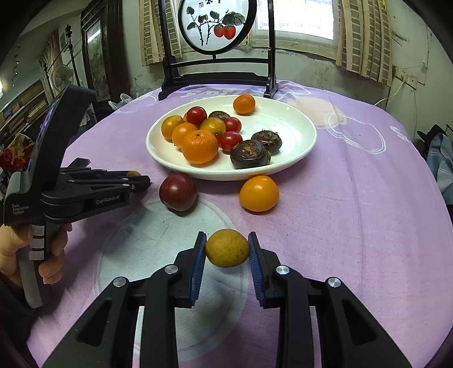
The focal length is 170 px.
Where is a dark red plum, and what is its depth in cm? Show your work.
Location: (177, 192)
Opposite edges: (162, 181), (195, 203)
Apparent span = √((195 - 162)² + (203 - 181)²) = 40 px
Physical span ≈ 3.9 cm
Depth = focal length · physical span / apparent span = 170 · 3.9 / 40 = 16.6 cm
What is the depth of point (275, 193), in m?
0.16
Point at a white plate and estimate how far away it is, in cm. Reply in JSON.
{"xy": [294, 133], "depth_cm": 25.5}
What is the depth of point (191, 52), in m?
0.90
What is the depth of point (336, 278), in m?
0.06
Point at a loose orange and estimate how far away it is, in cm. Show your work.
Location: (259, 193)
Opposite edges: (239, 201), (278, 188)
Apparent span = √((278 - 239)² + (201 - 188)²) = 41 px
Physical span ≈ 3.9 cm
Depth = focal length · physical span / apparent span = 170 · 3.9 / 41 = 16.2 cm
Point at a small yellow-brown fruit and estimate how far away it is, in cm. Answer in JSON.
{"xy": [227, 248], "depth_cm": 10.4}
